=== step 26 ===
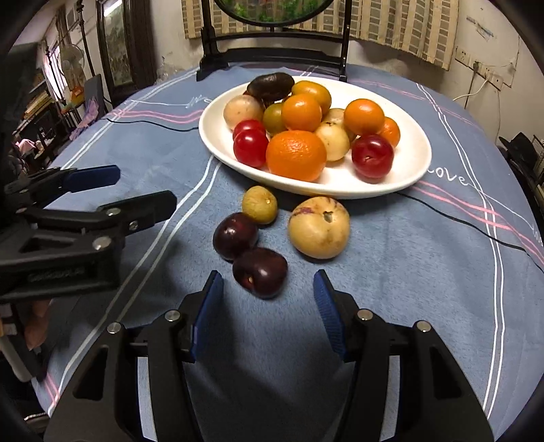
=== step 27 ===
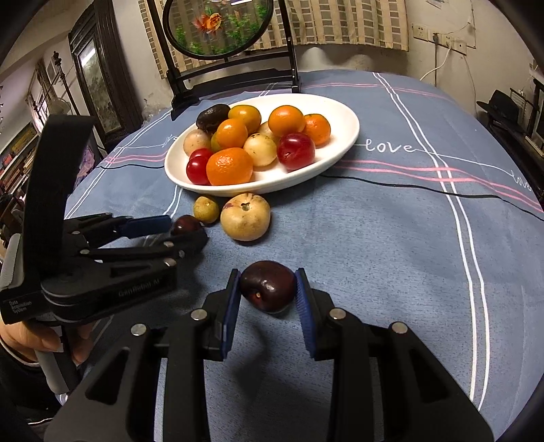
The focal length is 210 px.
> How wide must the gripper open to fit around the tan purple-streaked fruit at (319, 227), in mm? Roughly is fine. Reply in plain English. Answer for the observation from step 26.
That'd be about 38 millimeters.
